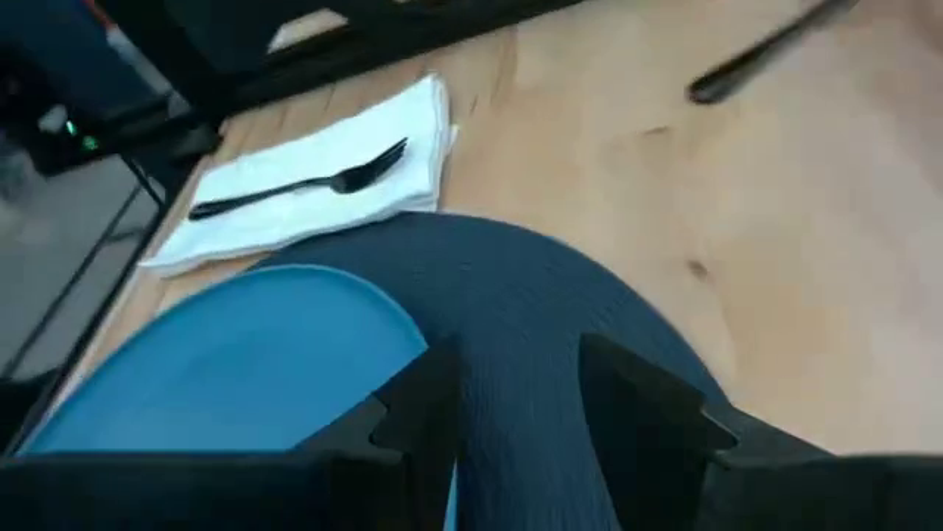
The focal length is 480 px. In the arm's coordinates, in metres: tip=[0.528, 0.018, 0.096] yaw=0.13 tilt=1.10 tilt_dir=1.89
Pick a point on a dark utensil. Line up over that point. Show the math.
Dark utensil: pixel (348, 182)
Where the gripper would land: (586, 471)
Offset right in the picture ≈ -0.128 m
Offset up in the picture ≈ 0.196 m
Picture right, in the arm's axes = (cos(yaw), sin(yaw)) = (cos(0.13), sin(0.13)) = (0.992, 0.130)
Picture up, in the arm's axes = (-sin(yaw), cos(yaw)) = (-0.130, 0.992)
Move = offset right · picture right + offset up · picture up = -0.128 · (0.992, 0.130) + 0.196 · (-0.130, 0.992) = (-0.152, 0.178) m
Target = tip + move = (0.528, 0.018) + (-0.152, 0.178) = (0.376, 0.196) m
Distance to move = √((-0.152)² + 0.178²) = 0.234 m
Lined up before the move (within 0.02 m)? 0.234 ≥ 0.02, so no
